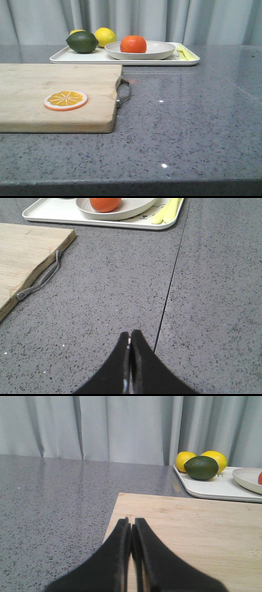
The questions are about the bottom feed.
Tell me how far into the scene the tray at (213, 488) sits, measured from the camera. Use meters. 0.487 m
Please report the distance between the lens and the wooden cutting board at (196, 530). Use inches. 11.1 in
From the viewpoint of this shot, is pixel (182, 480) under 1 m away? yes
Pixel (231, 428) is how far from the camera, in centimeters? 66.7 cm
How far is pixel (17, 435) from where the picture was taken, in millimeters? 674 mm
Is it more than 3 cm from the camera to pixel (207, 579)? yes
